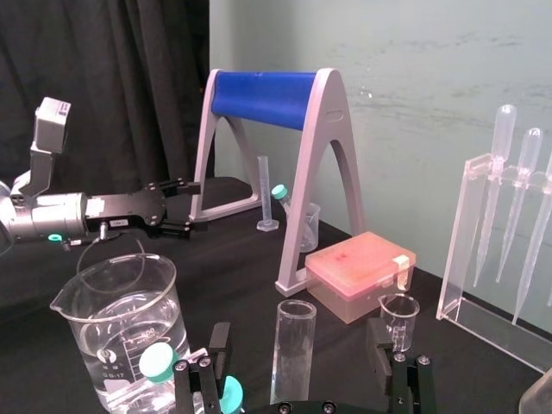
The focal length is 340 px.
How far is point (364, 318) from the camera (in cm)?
40.4
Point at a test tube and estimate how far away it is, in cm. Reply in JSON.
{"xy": [267, 224], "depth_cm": 62.4}
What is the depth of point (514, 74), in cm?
54.7
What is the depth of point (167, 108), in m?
0.91
